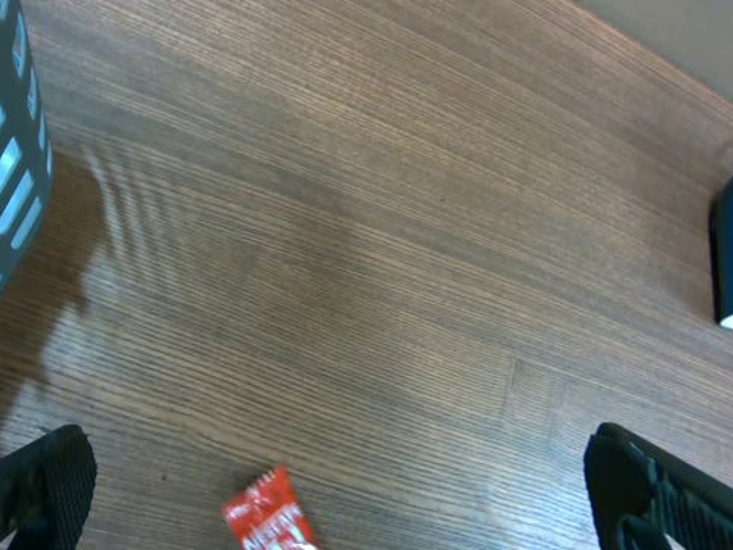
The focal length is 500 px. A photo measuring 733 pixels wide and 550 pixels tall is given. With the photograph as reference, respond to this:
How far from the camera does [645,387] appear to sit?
0.33 m

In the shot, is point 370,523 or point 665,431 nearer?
point 370,523

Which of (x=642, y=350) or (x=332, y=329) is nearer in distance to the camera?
(x=332, y=329)

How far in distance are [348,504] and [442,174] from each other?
0.20 meters

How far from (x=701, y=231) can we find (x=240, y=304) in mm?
348

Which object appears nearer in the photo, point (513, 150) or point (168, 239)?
point (168, 239)

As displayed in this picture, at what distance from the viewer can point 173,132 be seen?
0.834ft

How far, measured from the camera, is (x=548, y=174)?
1.119ft

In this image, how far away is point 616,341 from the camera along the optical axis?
1.085ft

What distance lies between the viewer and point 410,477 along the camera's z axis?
0.26 m

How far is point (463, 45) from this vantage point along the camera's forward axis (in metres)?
0.34

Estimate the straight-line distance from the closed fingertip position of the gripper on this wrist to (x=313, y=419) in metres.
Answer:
0.16

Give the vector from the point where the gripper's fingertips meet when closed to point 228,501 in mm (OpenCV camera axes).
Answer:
(-59, 72, 132)

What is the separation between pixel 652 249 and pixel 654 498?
330 mm

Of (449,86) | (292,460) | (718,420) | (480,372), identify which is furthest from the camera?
(718,420)

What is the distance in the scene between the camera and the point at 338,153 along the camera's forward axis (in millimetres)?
286

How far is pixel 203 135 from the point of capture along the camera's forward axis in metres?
0.26

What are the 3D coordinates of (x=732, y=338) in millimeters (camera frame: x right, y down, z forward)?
(266, 46, 371)

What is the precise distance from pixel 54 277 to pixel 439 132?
231 millimetres

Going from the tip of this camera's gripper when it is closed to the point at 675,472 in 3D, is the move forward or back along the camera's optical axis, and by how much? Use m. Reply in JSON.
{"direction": "back", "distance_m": 0.021}

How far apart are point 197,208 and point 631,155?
31.3 cm

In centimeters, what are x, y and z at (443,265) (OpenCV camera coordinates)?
(4.5, -0.6, 29.6)

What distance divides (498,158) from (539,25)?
0.402 feet

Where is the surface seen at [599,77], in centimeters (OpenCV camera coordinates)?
(17.5, -14.9, 38.1)

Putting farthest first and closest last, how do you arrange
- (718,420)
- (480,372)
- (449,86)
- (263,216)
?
(718,420)
(449,86)
(480,372)
(263,216)

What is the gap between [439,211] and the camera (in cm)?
30.3

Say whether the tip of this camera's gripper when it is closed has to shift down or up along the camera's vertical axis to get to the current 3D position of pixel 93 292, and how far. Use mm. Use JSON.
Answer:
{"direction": "up", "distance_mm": 26}
